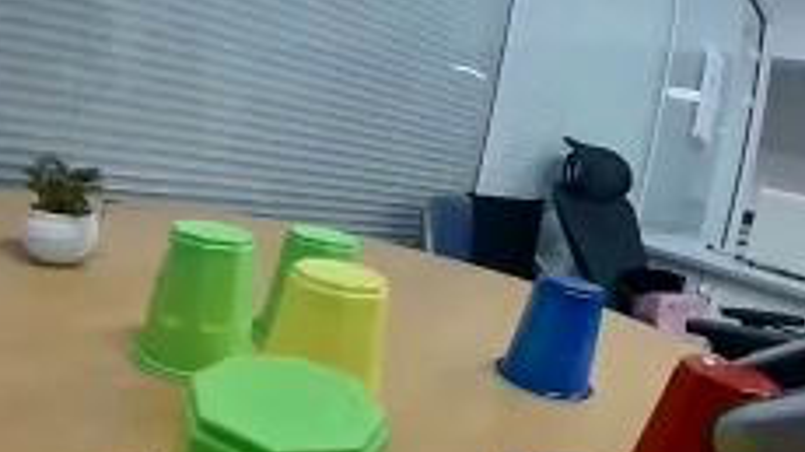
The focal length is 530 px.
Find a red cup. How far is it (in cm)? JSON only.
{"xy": [701, 390], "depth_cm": 18.4}
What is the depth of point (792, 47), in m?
3.221
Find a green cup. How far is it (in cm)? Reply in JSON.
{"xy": [197, 310], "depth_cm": 26.7}
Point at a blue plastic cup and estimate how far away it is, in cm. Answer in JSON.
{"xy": [554, 341], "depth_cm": 34.2}
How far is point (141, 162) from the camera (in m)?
0.793
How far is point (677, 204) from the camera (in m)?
2.405
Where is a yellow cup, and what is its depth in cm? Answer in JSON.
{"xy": [330, 324], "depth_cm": 23.5}
